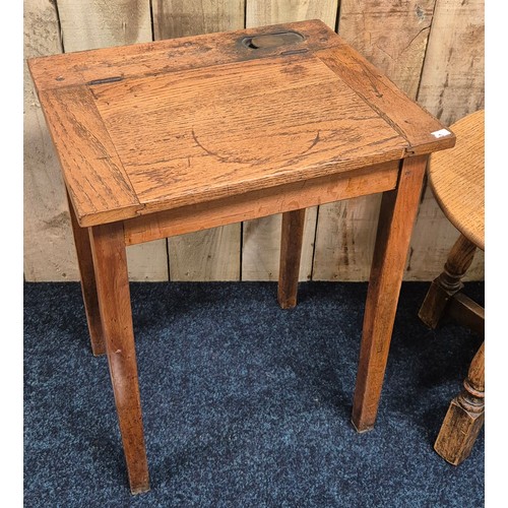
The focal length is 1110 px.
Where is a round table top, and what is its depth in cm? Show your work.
Pixel: (462, 178)
Opposite edges: (462, 118), (467, 239)
Size in pixels = √((467 − 462)² + (239 − 118)²) = 121 px
Real size ≈ 21.0 cm
Depth = focal length × real size / size in pixels = 1110 × 21.0 / 121 = 192.6 cm
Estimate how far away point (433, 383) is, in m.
2.204
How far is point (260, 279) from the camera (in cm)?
243.0
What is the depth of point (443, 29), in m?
2.067
